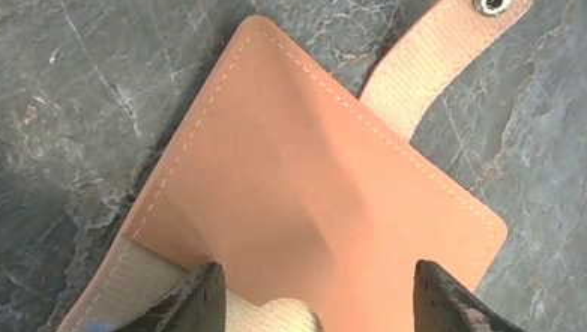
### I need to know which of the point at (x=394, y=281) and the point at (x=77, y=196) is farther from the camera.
Of the point at (x=394, y=281) and the point at (x=77, y=196), the more distant from the viewpoint is the point at (x=394, y=281).

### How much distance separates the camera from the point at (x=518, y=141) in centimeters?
The picture puts the point at (x=518, y=141) at a depth of 21.9 cm.

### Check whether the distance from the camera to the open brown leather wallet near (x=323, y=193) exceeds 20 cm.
no

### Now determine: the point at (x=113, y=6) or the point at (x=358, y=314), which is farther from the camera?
Between the point at (x=113, y=6) and the point at (x=358, y=314), the one lying at greater depth is the point at (x=358, y=314).

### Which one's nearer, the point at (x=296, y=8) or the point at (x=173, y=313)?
Looking at the point at (x=296, y=8) and the point at (x=173, y=313), what sits nearer the lens is the point at (x=173, y=313).

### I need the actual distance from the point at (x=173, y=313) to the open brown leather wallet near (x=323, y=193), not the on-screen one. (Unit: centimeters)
The point at (x=173, y=313) and the open brown leather wallet near (x=323, y=193) are 6.8 cm apart.

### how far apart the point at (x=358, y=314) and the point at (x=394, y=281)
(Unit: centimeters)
The distance from the point at (x=358, y=314) to the point at (x=394, y=281) is 1.5 cm.

